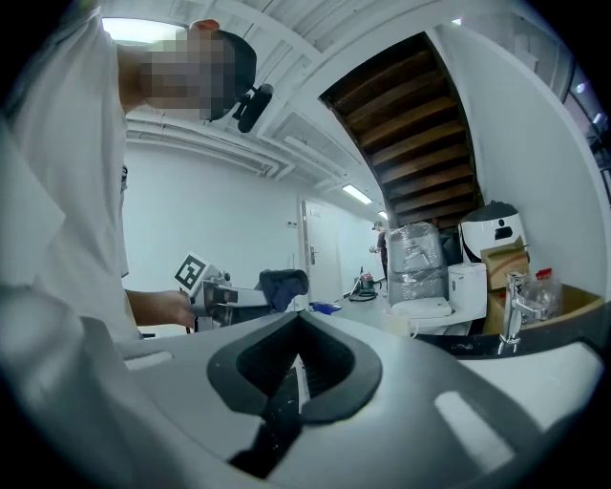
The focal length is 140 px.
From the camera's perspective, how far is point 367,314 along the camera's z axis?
185.2 cm

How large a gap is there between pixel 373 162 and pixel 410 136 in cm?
53.8

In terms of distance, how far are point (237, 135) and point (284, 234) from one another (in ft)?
5.28

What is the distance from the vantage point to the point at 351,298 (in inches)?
109.41

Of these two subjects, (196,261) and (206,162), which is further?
(206,162)

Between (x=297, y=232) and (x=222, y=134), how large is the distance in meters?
1.77

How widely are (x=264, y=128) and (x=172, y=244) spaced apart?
163.0 cm

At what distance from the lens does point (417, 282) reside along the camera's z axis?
1.05m

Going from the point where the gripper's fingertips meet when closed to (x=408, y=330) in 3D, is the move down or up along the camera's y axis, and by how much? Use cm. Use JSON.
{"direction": "down", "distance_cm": 20.0}

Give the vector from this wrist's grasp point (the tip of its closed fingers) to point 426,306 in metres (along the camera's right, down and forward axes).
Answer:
(0.843, 0.392, 0.641)

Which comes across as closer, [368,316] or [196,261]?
[196,261]

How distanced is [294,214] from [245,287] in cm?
139.9

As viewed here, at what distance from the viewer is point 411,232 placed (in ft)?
3.72

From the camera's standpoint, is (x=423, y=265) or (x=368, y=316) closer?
(x=423, y=265)

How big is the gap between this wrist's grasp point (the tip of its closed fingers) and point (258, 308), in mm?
141

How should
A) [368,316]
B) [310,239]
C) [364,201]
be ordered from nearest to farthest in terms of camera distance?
[368,316], [310,239], [364,201]

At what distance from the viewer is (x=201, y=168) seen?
158.5 cm

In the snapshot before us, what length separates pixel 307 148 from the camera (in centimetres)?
174.6

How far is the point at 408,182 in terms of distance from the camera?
5.290ft

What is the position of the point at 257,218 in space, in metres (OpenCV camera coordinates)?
(-0.639, -0.312, 1.991)

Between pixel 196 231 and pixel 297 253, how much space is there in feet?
4.82

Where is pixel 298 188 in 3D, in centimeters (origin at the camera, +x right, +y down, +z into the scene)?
(-7.4, -96.3, 261.1)

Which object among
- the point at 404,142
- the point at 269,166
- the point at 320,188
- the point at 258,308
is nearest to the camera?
the point at 258,308

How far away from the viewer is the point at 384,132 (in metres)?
1.22

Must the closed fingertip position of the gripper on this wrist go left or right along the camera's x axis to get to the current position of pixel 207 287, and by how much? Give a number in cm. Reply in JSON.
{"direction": "left", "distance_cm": 14.8}

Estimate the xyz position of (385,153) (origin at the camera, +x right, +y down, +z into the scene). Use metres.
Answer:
(0.986, -1.033, 1.430)

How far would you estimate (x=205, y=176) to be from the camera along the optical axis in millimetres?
1612
